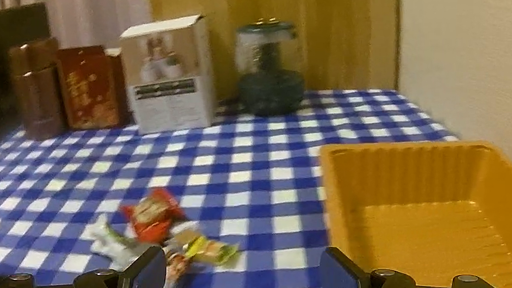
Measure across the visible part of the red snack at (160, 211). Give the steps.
Real size ≈ 5.6 cm
Edge pixels: (133, 229), (176, 202)
Apparent size = √((176 − 133)² + (229 − 202)²) = 51 px
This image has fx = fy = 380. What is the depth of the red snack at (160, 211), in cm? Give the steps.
Depth = focal length × real size ÷ apparent size = 380 × 5.6 ÷ 51 = 41.7 cm
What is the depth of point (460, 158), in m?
0.371
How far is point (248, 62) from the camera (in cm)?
63.7
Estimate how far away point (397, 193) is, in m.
0.390
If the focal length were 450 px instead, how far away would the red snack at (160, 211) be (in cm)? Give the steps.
Depth = focal length × real size ÷ apparent size = 450 × 5.6 ÷ 51 = 49.4 cm
